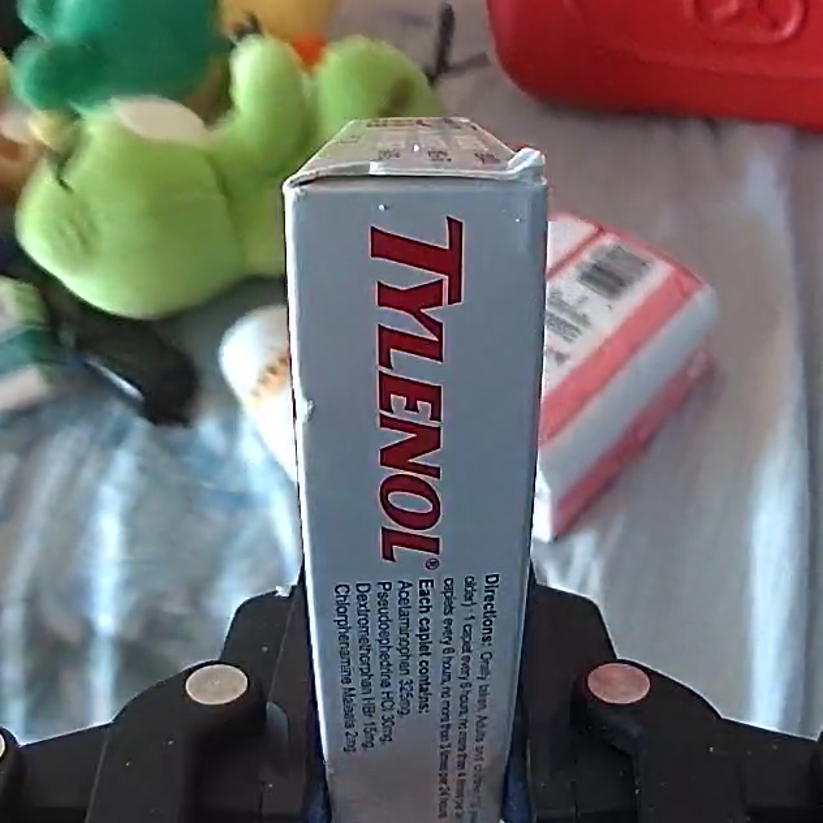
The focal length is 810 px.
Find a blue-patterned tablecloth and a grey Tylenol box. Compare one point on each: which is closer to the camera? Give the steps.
Blue-patterned tablecloth: pixel (797, 473), depth ≈ 27.6 cm
Grey Tylenol box: pixel (419, 473), depth ≈ 6.3 cm
Comparison: 6.3 < 27.6
Closer: grey Tylenol box
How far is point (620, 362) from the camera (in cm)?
28.4
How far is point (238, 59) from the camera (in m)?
0.332
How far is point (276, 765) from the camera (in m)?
0.070
